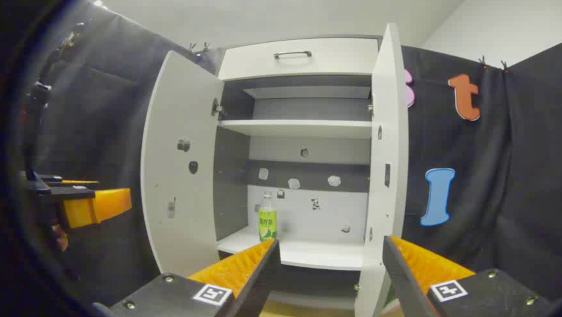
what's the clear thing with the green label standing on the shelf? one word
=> Bottle
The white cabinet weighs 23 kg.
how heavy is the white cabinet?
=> 23 kg
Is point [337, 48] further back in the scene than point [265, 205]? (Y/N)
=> N
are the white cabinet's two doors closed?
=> No, both doors are open.
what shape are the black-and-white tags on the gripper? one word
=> Square
